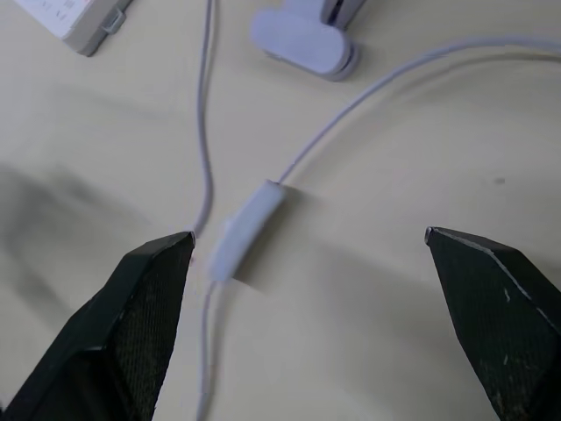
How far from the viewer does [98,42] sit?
0.330 m

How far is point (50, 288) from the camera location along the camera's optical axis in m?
0.267

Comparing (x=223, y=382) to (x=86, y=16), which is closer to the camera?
(x=223, y=382)

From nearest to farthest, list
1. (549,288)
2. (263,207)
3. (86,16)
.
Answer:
(549,288) < (263,207) < (86,16)

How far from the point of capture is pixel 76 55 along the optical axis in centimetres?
34.8

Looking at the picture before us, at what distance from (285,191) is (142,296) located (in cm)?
13.4

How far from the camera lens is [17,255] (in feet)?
0.982

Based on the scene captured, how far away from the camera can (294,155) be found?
0.198m

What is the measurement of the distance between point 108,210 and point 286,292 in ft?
0.535

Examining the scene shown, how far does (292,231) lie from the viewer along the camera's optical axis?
186 mm

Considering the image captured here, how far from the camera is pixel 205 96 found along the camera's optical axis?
247 millimetres

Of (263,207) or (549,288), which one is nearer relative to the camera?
(549,288)

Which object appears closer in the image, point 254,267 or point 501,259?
point 501,259

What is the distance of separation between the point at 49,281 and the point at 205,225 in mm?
154

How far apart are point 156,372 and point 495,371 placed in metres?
0.070

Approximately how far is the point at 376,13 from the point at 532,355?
19.9 centimetres

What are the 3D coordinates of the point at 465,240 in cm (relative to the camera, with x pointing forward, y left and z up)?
(8.4, -4.6, -0.7)

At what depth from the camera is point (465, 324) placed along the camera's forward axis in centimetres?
8.1

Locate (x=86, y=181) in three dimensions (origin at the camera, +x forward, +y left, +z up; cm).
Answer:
(28.5, 15.7, 2.3)

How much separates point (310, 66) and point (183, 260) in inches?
5.79

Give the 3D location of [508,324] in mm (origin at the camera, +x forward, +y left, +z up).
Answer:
(67, -45, -22)

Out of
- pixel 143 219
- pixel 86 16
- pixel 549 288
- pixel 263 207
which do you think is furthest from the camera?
pixel 86 16

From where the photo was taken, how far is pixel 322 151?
0.626 feet
